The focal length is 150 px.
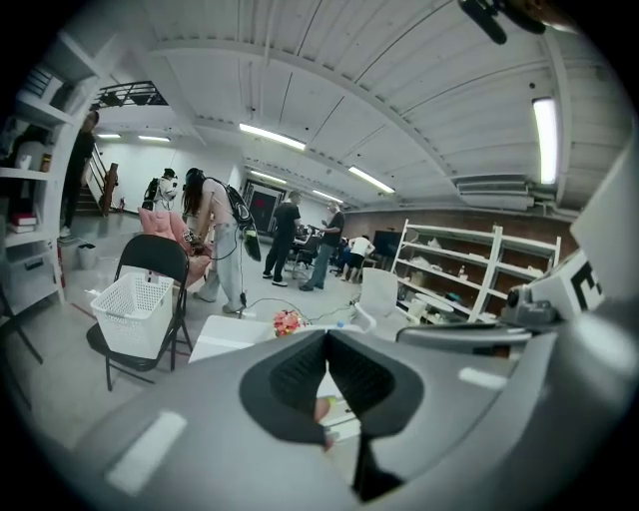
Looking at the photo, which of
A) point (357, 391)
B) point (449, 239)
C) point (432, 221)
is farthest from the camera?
point (432, 221)

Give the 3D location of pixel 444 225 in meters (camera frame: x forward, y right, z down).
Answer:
(2.966, 2.848, -0.699)

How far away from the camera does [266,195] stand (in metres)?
5.94

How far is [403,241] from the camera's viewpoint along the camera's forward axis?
3.48 metres

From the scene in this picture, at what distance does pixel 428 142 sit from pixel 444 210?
6.459 ft

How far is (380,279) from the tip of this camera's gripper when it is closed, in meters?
1.37

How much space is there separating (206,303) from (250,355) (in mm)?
1838

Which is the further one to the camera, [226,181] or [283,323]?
[226,181]

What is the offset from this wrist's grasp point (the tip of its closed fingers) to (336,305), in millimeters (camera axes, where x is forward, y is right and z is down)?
(2247, 200, 780)

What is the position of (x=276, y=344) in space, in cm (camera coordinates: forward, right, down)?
(7.5, -2.7, 5.1)

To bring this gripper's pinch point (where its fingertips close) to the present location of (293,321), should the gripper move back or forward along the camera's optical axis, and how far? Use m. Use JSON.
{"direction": "forward", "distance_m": 0.521}

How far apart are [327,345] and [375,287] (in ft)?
4.36

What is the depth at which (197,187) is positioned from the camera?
1093 mm

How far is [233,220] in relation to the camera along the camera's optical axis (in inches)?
50.30

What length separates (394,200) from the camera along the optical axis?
418.5 centimetres

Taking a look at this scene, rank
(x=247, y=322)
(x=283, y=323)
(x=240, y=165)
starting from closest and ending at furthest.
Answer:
(x=283, y=323) → (x=247, y=322) → (x=240, y=165)

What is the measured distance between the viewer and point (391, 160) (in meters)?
2.58

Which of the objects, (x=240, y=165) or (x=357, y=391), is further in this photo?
(x=240, y=165)

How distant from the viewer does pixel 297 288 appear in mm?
2580

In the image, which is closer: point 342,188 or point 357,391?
point 357,391

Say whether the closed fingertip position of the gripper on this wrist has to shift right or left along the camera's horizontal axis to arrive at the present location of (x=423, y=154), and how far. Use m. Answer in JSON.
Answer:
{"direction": "right", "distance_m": 1.501}

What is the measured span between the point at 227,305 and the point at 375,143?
328.4 cm

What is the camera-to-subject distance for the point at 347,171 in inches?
137.30

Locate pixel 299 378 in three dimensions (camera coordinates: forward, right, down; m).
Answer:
(0.069, -0.014, 0.069)

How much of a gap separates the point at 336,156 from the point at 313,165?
3.398 ft

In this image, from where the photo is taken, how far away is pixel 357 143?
239.4cm

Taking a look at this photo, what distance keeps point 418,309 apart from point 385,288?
1622 mm
